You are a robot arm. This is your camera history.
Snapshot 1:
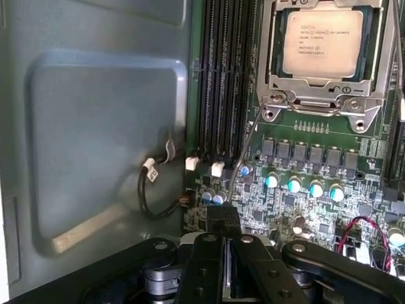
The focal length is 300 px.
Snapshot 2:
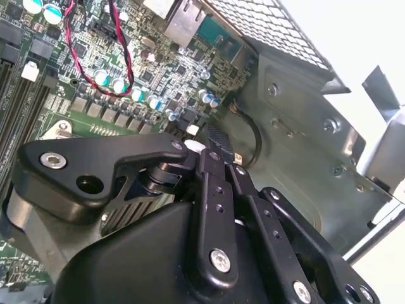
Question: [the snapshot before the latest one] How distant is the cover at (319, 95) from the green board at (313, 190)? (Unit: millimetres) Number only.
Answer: 60

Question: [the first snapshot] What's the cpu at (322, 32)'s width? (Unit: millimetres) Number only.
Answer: 42

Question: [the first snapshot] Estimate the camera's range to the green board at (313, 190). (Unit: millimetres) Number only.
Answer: 193

